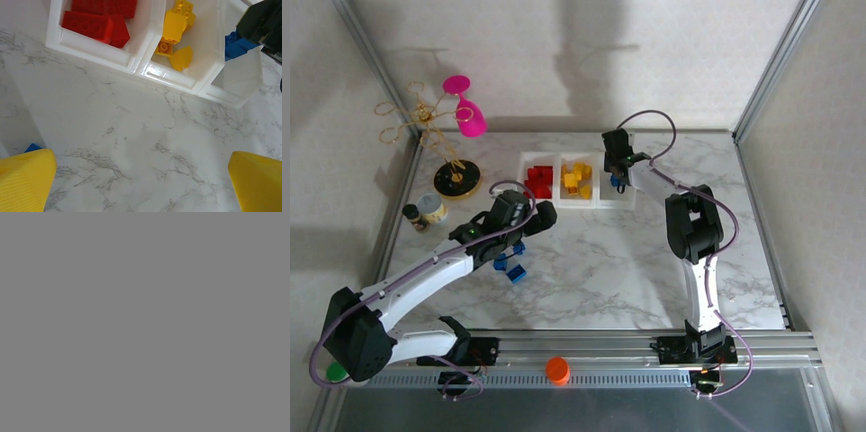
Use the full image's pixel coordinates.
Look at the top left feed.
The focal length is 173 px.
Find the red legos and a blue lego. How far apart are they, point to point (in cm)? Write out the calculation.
Red legos: at (95, 24), depth ≈ 22.0 cm
Blue lego: at (233, 44), depth ≈ 33.0 cm
Difference in the image plane ≈ 23.9 cm
Depth difference = 33.0 - 22.0 = 11.0 cm
Straight-line distance = sqrt(difference in the image plane^2 + depth difference^2) = sqrt(23.9^2 + 11.0^2) = 26.3 cm
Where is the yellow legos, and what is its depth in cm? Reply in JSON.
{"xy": [174, 28], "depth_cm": 26.4}
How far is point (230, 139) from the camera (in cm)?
37.0
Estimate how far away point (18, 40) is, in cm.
21.9
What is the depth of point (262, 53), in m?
0.499
